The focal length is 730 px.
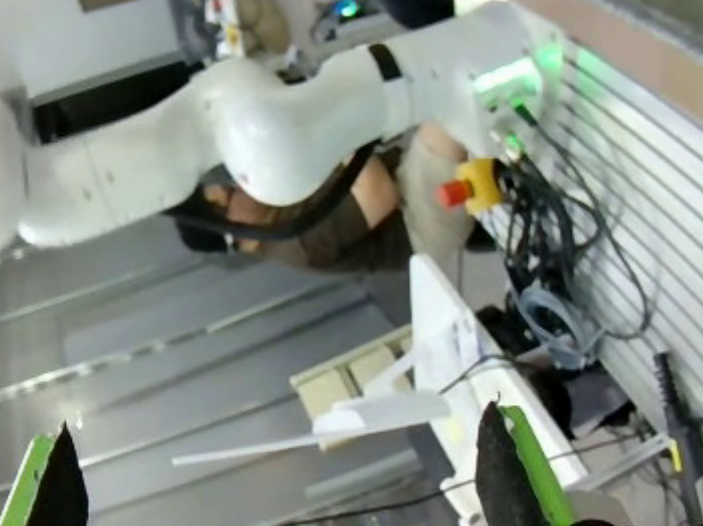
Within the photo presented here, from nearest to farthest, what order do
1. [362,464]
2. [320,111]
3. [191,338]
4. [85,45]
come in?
[320,111]
[362,464]
[191,338]
[85,45]

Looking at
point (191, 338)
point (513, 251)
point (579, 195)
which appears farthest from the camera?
point (191, 338)

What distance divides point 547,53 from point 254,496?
9.269 ft

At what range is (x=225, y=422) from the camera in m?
3.495

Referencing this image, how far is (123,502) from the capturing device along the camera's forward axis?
3129 mm

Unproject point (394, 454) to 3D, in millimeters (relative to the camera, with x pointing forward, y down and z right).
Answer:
(3450, 917, 219)

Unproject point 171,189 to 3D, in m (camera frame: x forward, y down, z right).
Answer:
(0.795, -0.081, -0.198)

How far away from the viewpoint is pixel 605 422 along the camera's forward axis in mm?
946

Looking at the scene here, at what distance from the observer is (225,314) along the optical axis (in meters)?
3.993

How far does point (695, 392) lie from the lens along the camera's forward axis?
763mm

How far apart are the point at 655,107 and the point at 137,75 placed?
5.318 meters

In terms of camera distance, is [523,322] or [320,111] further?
[523,322]

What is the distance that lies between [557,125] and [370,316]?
3.221m

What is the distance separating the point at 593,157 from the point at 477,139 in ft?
0.522

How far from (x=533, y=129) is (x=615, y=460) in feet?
1.358

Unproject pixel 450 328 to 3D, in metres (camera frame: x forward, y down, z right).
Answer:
(1.128, 0.100, 0.155)

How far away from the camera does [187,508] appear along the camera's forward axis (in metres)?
3.163

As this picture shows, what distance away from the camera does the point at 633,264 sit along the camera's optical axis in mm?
814

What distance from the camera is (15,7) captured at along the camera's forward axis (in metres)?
4.807

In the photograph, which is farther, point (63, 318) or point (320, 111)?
point (63, 318)

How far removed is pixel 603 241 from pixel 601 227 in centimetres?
3.1

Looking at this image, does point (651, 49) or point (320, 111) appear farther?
point (320, 111)

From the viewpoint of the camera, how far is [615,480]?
32.96 inches
